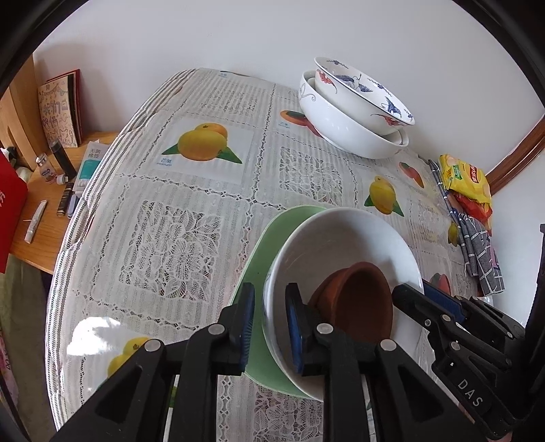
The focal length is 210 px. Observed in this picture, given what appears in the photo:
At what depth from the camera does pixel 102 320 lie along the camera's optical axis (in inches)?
4.58

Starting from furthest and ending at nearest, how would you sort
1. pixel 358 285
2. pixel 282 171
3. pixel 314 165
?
pixel 314 165 > pixel 282 171 > pixel 358 285

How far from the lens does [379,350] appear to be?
0.06 m

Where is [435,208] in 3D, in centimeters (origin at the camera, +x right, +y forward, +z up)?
(33.1, 31.9, 5.6)

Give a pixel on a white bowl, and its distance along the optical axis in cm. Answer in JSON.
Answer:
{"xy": [343, 244], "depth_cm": 14.0}

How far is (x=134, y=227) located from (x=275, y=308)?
0.14 metres

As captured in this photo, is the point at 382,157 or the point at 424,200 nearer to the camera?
the point at 382,157

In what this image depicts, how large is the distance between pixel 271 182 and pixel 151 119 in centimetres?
18.0

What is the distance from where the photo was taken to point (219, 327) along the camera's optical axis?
0.08 metres

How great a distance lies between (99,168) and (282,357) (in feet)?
0.81

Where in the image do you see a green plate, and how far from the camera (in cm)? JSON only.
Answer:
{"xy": [269, 235], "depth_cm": 15.3}

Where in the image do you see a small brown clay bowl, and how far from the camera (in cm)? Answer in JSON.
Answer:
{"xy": [361, 303], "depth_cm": 12.5}

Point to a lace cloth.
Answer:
[177,218]

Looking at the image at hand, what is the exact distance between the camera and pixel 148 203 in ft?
0.55

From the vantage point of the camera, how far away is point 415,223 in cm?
27.8

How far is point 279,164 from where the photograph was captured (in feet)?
0.76

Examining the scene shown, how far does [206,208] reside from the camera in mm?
182

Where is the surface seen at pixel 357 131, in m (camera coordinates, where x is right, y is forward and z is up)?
(0.107, 0.214, 0.128)

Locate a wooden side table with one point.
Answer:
[37,204]

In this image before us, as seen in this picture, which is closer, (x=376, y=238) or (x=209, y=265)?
(x=376, y=238)

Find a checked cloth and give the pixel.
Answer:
(480, 251)

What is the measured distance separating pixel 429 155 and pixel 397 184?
29.8 centimetres

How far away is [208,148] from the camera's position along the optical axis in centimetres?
21.1
